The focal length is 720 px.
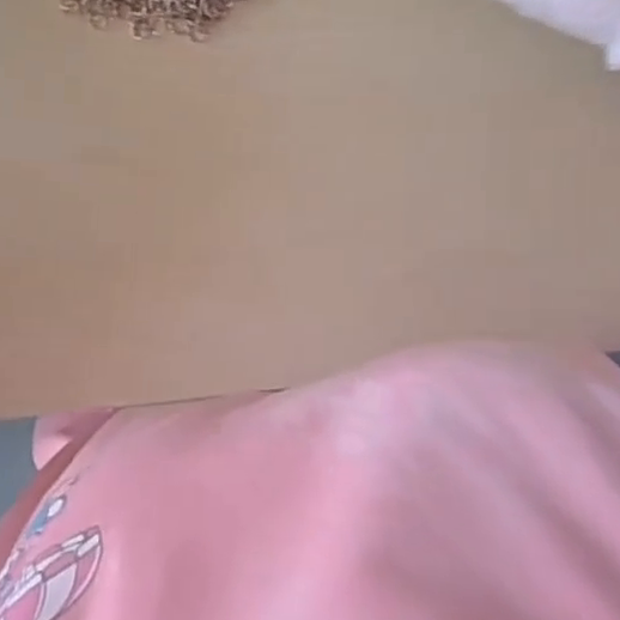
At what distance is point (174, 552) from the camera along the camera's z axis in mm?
234

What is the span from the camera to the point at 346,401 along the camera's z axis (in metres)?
0.273

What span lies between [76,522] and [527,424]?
0.150m

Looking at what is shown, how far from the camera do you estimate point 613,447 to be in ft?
0.779

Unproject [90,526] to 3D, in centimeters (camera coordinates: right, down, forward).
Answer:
(-7.4, 6.9, 24.6)

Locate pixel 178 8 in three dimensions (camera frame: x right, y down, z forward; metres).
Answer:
(-0.056, -0.127, 0.285)

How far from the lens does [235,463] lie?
260 mm

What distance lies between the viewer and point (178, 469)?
26.4 centimetres

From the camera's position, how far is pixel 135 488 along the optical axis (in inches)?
10.19

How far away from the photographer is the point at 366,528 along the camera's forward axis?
0.214 metres

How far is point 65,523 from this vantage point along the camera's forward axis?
0.249 m

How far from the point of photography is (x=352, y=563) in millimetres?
204

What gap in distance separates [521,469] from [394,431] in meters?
0.040

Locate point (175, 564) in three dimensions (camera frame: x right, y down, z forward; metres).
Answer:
(-0.043, 0.075, 0.231)
